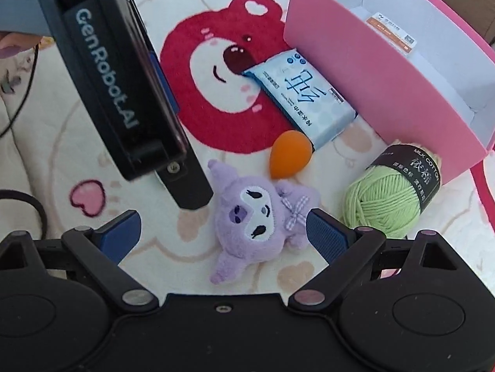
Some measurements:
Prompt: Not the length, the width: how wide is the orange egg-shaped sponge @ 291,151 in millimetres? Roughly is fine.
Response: 41 mm.

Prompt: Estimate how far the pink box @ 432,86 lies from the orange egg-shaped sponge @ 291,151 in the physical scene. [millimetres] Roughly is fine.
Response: 155 mm.

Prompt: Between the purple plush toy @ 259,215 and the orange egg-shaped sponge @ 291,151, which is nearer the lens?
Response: The purple plush toy.

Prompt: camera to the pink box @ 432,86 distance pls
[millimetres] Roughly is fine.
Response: 215 mm.

